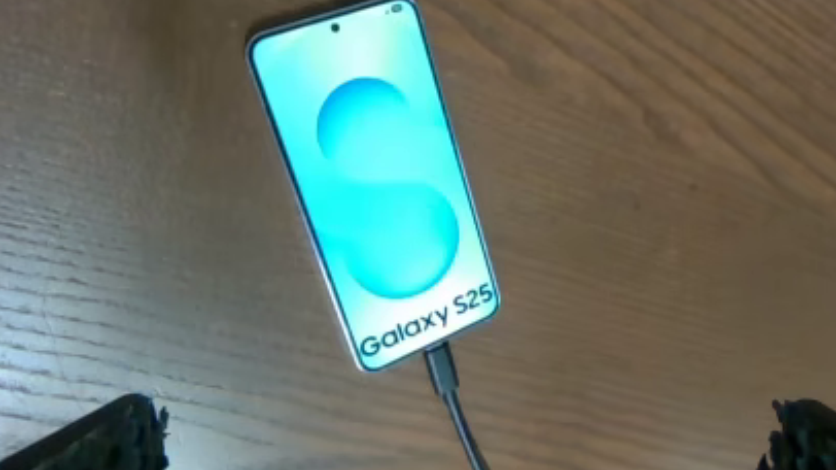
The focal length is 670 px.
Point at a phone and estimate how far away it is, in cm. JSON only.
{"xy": [342, 66], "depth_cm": 25.7}
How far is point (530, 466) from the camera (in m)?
0.341
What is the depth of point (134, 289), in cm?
24.5
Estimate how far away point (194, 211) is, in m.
0.250
